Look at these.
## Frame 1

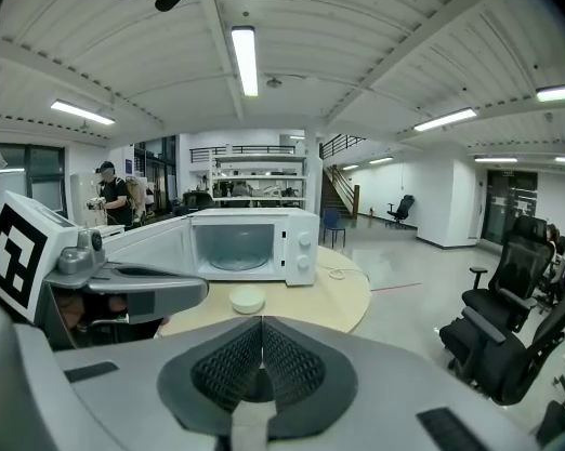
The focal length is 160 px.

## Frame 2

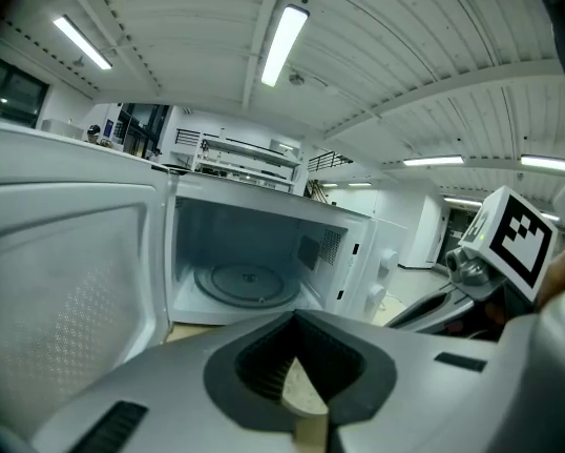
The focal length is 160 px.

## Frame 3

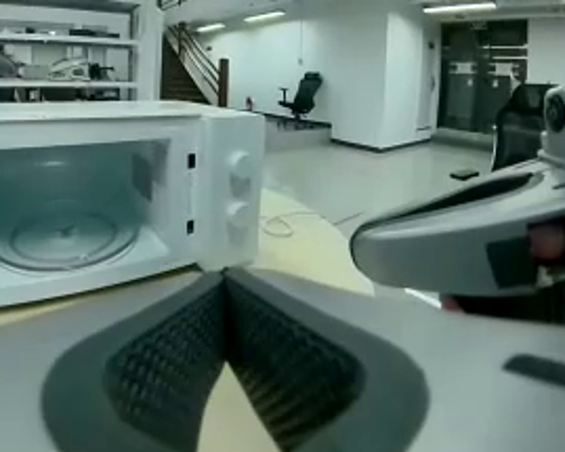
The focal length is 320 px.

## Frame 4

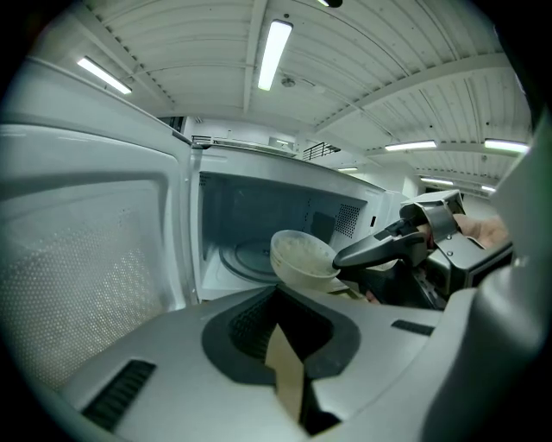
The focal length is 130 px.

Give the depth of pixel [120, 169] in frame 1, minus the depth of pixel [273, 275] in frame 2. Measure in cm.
276 centimeters
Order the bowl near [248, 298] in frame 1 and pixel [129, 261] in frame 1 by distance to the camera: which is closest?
Pixel [129, 261] in frame 1
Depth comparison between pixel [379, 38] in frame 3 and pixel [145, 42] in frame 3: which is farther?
Pixel [379, 38] in frame 3
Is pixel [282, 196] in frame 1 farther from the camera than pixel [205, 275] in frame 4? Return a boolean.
True
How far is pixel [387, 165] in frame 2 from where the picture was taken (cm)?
376 centimeters
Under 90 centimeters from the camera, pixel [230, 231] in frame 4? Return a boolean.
True
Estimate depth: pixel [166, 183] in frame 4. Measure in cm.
9 centimeters
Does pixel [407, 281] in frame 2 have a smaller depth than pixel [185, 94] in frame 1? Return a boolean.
False
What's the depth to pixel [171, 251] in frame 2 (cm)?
20 centimeters
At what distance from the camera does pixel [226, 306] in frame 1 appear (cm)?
43 centimeters
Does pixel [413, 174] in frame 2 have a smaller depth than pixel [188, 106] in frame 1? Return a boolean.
False
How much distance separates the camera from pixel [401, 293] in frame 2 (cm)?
226 centimeters
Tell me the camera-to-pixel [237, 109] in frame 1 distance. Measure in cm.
268 centimeters
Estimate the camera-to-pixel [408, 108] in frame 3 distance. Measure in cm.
519 centimeters
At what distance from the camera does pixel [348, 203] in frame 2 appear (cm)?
521 centimeters
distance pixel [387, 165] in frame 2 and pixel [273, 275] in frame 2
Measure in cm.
485 centimeters
